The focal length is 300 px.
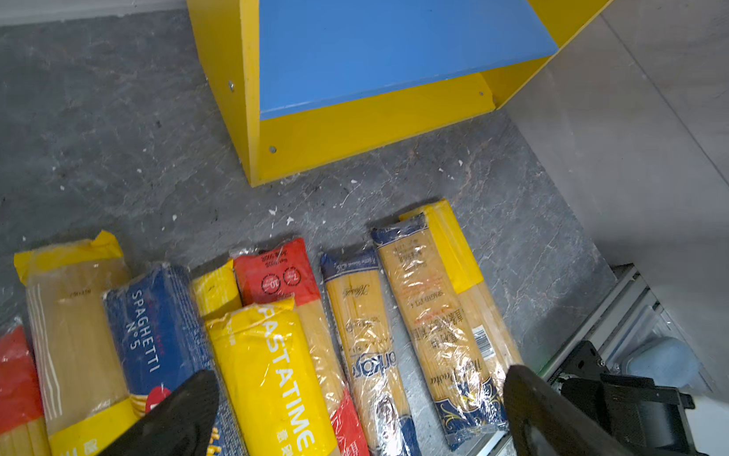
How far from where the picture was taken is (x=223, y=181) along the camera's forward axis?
1.252 ft

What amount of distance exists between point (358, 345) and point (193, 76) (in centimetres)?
40.4

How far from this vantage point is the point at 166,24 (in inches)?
16.53

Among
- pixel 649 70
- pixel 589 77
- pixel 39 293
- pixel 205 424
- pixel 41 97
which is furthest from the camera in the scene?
pixel 589 77

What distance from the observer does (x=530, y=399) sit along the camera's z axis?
8.4cm

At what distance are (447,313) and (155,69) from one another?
49.5 centimetres

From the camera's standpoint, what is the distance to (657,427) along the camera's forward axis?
1.017 ft

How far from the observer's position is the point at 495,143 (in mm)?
566

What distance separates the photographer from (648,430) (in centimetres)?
31.4

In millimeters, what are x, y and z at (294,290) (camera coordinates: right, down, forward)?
(-79, 66, 337)

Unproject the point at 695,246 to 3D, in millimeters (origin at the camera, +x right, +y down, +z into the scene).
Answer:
(555, 29, 500)

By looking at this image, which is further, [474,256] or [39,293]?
[474,256]

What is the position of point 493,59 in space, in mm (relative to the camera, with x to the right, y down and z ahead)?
(180, -219, 405)

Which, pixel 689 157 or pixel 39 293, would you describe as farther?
pixel 689 157

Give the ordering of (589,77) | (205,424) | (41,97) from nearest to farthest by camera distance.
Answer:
(205,424) → (41,97) → (589,77)

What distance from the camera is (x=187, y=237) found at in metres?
0.349

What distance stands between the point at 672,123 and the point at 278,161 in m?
0.610

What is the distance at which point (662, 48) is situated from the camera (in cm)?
44.1

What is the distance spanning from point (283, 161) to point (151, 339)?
0.239 m

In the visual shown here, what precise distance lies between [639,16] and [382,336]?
23.29 inches

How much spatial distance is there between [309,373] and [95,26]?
0.500 meters

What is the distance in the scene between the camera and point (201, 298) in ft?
1.022

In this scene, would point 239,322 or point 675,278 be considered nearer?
point 239,322
